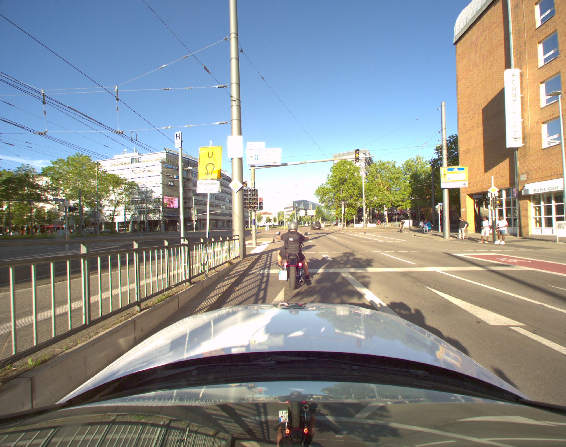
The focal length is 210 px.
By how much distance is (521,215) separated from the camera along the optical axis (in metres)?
15.9

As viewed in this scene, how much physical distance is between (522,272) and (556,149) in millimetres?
14365

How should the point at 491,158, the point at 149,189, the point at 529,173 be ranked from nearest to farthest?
the point at 529,173 < the point at 491,158 < the point at 149,189

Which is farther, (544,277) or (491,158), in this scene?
(491,158)

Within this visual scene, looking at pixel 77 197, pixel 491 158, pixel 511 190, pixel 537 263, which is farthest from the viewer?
pixel 77 197

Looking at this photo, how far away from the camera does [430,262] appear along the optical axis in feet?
26.3

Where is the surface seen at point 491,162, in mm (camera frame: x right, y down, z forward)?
(17615, -5109, 18244)

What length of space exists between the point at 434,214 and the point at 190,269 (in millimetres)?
38663

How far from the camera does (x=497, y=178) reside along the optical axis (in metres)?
17.8

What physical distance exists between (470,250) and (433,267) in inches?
237

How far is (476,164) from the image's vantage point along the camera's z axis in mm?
19757

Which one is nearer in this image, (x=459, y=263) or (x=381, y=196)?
(x=459, y=263)

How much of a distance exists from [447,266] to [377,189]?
59361 mm

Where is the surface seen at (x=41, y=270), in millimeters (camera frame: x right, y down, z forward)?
(-1940, 376, 1674)

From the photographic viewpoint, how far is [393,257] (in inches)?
363

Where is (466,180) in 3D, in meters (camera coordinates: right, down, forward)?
(15.15, -3.47, 17.87)

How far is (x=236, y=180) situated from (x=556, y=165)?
801 inches

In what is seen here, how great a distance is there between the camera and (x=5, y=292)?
197 inches

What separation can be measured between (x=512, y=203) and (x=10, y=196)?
2788 inches

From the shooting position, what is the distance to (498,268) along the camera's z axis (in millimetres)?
6747

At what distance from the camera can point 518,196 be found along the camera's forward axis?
52.4ft

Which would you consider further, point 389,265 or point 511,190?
point 511,190

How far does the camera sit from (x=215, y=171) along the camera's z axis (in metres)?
5.50
